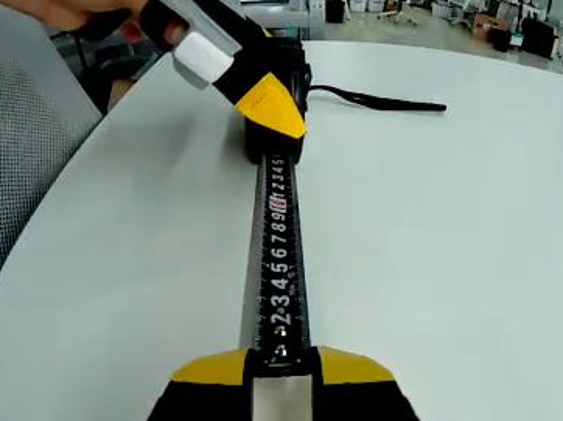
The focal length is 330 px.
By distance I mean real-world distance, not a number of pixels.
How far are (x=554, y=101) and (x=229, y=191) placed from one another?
0.530 meters

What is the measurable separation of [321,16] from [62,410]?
104.9 cm

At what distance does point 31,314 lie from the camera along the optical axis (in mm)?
157

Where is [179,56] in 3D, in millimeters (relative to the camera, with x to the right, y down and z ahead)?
(-58, -87, 167)

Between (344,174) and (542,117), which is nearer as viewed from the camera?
(344,174)

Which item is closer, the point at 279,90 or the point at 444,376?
the point at 444,376

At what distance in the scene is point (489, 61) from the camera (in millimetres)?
492

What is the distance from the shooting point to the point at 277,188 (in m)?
0.207

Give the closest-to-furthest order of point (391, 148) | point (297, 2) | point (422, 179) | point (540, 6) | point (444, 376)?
point (444, 376) → point (422, 179) → point (391, 148) → point (297, 2) → point (540, 6)

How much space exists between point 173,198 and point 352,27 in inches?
151.48

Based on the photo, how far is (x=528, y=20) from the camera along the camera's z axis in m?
3.037

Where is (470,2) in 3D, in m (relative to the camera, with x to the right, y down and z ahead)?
(2.718, -2.959, 3.464)

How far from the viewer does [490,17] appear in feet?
10.462

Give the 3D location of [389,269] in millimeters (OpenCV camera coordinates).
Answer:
(63, 35, 183)

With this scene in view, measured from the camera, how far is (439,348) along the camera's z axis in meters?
0.145

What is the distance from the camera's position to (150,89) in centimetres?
38.4

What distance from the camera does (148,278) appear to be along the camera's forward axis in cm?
18.1

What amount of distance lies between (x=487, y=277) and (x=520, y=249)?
4.3 centimetres

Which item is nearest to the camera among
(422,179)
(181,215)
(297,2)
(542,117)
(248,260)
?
(248,260)

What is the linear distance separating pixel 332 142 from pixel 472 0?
5.093 meters

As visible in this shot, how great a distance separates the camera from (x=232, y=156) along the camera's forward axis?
26.6 cm

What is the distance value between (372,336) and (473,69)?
49.6cm

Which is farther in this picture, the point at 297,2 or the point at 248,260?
the point at 297,2
